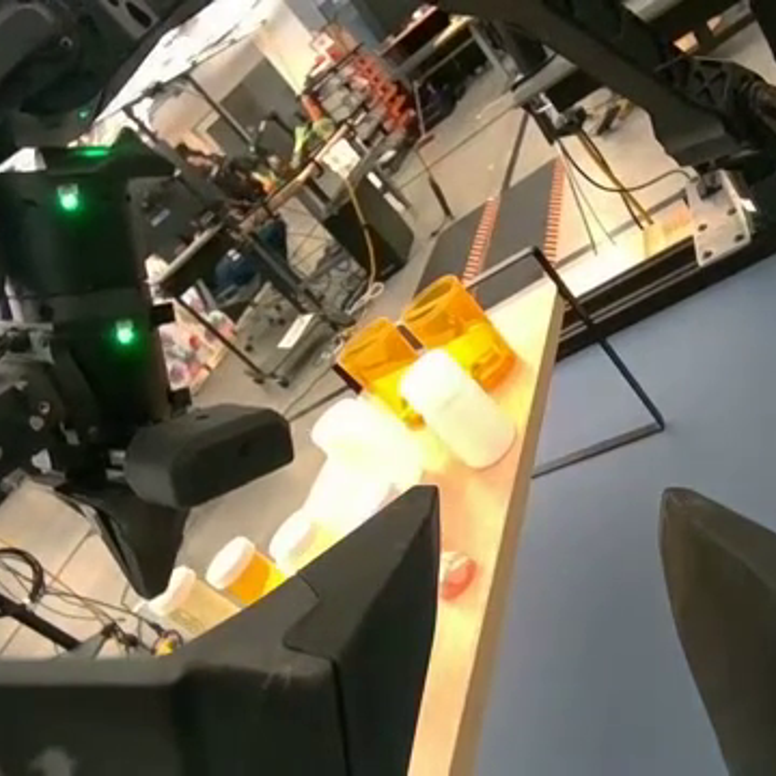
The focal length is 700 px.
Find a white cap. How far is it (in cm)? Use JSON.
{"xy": [236, 557], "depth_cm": 34.1}
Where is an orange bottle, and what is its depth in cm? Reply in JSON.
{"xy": [447, 322], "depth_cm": 42.0}
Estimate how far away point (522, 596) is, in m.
0.51
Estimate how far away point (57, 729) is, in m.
0.03
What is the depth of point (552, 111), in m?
1.09
